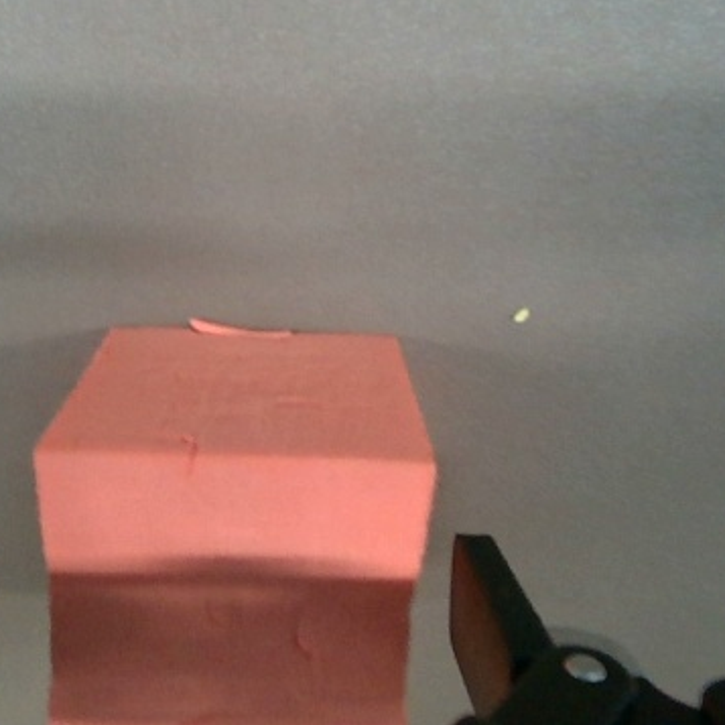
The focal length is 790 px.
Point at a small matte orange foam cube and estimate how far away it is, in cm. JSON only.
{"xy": [238, 484], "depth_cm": 11.7}
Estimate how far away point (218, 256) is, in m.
0.17
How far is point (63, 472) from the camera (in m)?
0.12
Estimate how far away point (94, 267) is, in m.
0.17
